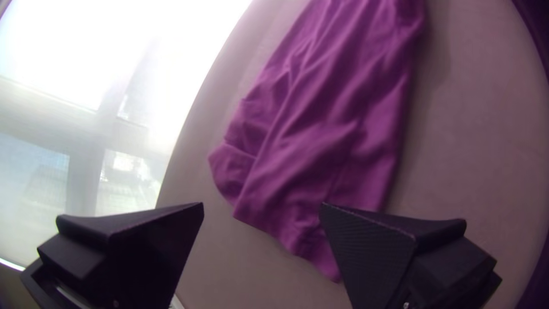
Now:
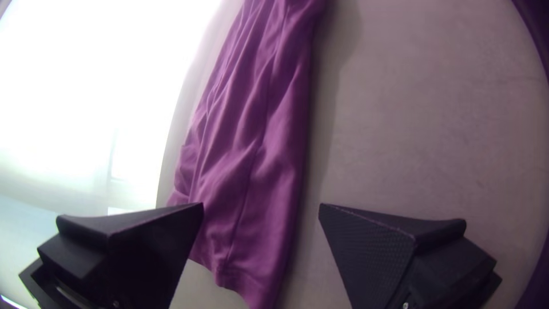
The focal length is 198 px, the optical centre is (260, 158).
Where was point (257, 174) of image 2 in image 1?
[359, 151]
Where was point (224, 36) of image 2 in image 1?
[300, 5]
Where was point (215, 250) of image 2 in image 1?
[298, 218]
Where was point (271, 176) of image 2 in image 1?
[373, 157]
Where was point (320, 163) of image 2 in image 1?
[413, 157]
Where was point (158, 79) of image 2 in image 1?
[196, 25]
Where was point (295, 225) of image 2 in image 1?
[385, 201]
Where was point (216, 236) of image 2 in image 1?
[304, 203]
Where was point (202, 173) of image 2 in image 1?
[283, 135]
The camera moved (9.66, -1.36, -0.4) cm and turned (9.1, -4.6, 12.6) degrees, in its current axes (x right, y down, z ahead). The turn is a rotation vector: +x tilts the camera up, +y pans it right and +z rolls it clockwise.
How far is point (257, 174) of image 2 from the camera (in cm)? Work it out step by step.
Same point in image 1: (359, 151)
Lens distortion: too large to triangulate
Estimated depth ≈ 15.0 cm
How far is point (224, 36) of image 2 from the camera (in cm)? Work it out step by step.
Same point in image 1: (300, 5)
Lens distortion: too large to triangulate
Estimated depth ≈ 28.6 cm
